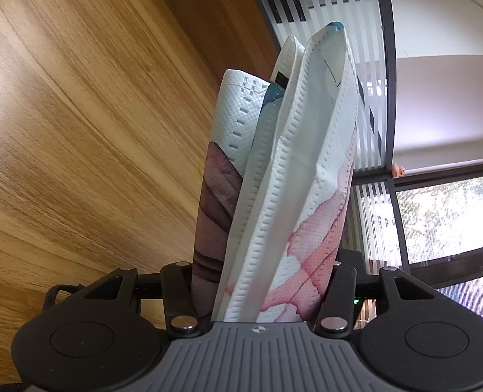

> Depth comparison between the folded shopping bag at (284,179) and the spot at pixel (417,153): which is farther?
spot at pixel (417,153)
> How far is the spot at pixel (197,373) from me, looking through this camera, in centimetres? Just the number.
4.7
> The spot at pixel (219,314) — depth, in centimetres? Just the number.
7.2
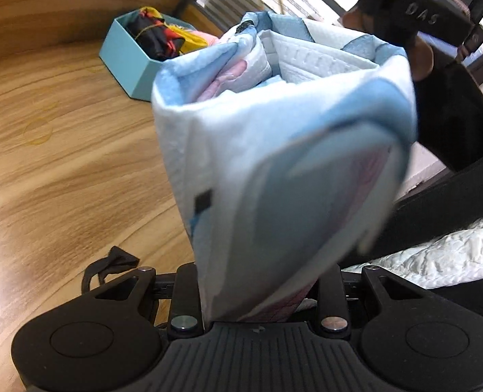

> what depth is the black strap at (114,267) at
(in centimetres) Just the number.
25.6
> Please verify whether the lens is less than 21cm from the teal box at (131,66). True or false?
False.
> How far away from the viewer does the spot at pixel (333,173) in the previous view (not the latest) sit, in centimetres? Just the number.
7.6
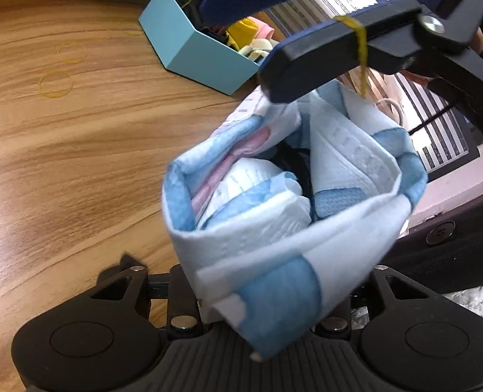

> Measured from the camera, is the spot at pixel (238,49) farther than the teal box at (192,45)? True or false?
True.
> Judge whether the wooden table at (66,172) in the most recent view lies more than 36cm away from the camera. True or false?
False.
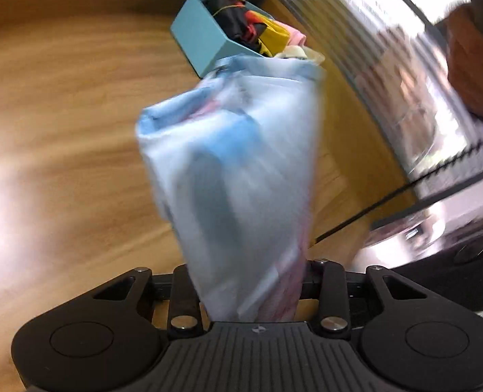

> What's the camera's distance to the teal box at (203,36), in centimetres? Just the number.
34.3
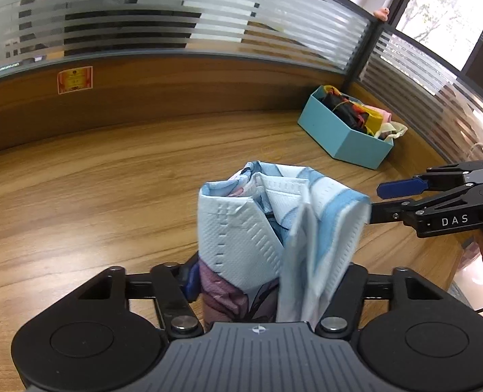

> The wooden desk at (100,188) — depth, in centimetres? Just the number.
32.8
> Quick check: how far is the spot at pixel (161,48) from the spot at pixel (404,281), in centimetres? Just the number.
46.5
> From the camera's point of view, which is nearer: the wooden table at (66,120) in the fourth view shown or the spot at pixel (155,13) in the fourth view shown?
wooden table at (66,120) in the fourth view shown
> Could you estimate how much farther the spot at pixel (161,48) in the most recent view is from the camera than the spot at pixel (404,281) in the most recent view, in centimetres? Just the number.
30.3
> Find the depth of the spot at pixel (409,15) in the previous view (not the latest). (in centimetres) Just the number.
31.8
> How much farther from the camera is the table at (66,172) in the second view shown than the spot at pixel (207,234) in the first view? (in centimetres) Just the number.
18.4
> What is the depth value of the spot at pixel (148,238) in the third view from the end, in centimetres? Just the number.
29.2
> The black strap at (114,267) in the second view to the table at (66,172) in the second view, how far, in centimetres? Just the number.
13.6
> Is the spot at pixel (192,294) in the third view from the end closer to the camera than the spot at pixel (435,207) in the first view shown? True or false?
True.
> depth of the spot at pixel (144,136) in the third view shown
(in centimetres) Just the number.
31.1
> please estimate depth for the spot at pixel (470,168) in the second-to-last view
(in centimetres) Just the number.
33.1
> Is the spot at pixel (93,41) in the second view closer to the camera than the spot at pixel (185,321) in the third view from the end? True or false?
False.
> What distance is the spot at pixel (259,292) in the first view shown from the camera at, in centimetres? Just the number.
7.5
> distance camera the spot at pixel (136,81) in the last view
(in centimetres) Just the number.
38.7
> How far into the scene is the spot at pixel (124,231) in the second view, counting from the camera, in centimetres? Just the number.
28.6
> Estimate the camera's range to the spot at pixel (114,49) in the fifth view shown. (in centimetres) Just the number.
33.1
